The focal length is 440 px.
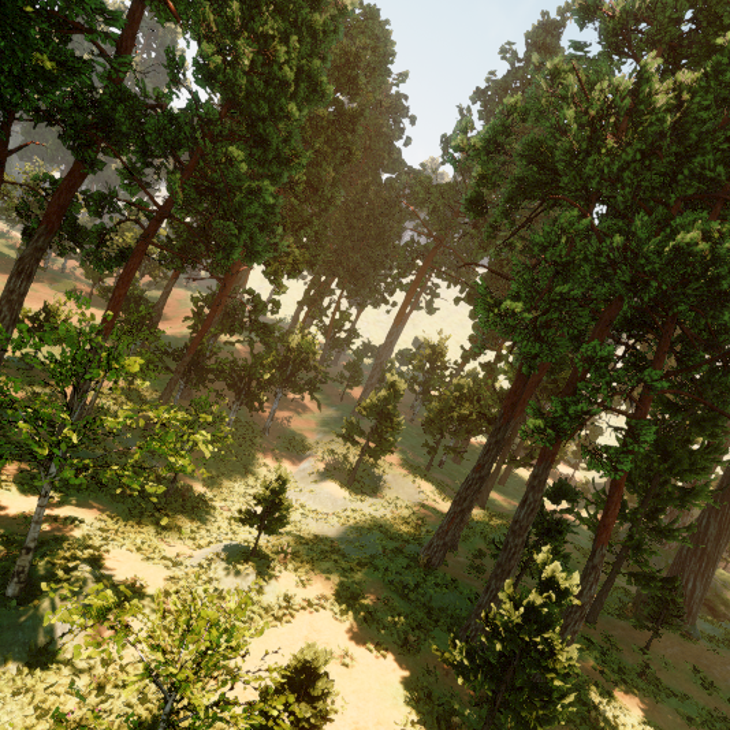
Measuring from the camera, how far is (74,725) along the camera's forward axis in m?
9.65

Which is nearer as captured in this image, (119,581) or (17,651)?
(17,651)

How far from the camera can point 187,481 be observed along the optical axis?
26.1 m

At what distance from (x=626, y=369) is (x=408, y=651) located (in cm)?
1386

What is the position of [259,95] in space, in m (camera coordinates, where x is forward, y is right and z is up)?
(16.95, -3.93, 10.10)

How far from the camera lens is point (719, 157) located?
13.6 metres

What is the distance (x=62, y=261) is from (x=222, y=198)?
7128 cm

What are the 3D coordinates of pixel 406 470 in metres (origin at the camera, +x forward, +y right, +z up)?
(35.61, 3.50, -8.78)

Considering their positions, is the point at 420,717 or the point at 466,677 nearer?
the point at 466,677

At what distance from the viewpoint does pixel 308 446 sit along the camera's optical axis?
125 ft

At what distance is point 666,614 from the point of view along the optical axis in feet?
64.8

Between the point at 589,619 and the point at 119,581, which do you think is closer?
the point at 119,581

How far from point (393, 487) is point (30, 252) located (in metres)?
25.4

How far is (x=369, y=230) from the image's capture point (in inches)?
1998

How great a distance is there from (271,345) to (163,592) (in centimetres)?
1857

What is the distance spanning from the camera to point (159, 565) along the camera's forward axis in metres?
15.3

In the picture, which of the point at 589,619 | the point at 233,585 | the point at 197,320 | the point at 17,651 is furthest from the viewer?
the point at 197,320

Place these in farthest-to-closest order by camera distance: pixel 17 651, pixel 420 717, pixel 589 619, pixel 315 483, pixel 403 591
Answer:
pixel 315 483 → pixel 589 619 → pixel 403 591 → pixel 420 717 → pixel 17 651

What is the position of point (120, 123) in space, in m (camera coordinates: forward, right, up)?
(18.24, -9.70, 9.60)

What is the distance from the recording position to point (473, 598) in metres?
18.3

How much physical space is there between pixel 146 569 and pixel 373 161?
179 ft

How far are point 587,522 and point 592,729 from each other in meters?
9.32

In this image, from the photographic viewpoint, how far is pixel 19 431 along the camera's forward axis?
21.1 meters
